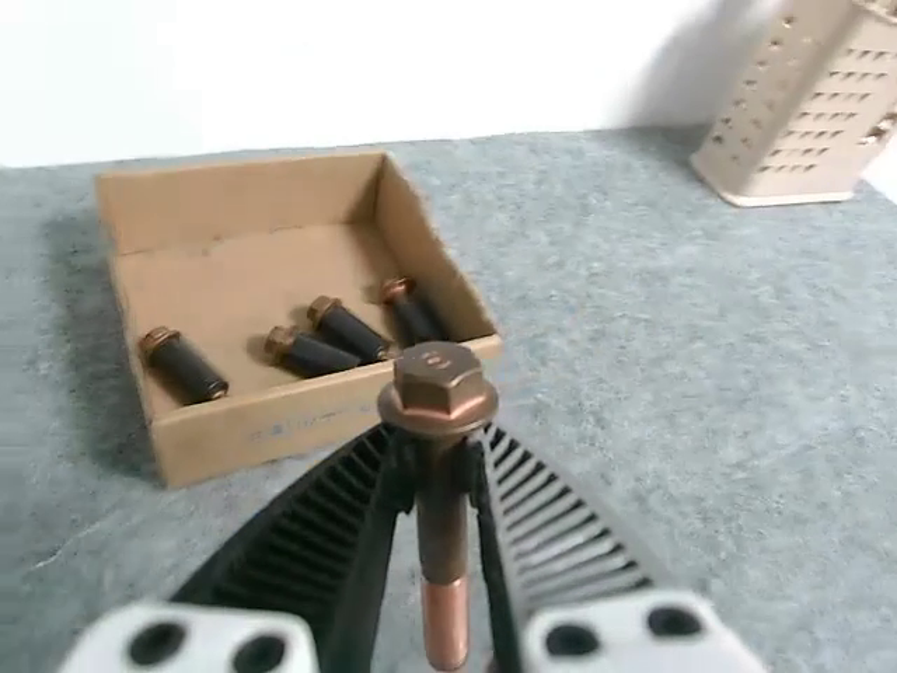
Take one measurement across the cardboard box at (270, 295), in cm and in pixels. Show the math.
Physical size ≈ 16.2 cm
Edges: (125, 335), (443, 249)
Size in the image = √((443 - 125)² + (335 - 249)²) = 329 px
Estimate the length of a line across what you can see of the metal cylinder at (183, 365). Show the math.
Physical size ≈ 1.9 cm
Edges: (167, 382), (197, 352)
Size in the image = √((197 - 167)² + (382 - 352)²) = 42 px
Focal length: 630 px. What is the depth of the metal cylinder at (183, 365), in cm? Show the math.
Distance = focal length × physical size / size in the image = 630 × 1.9 / 42 = 28.5 cm
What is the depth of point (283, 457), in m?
0.289
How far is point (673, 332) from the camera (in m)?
0.405
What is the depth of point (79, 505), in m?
0.255
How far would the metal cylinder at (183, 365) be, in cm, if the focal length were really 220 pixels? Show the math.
Distance = focal length × physical size / size in the image = 220 × 1.9 / 42 = 10.0 cm
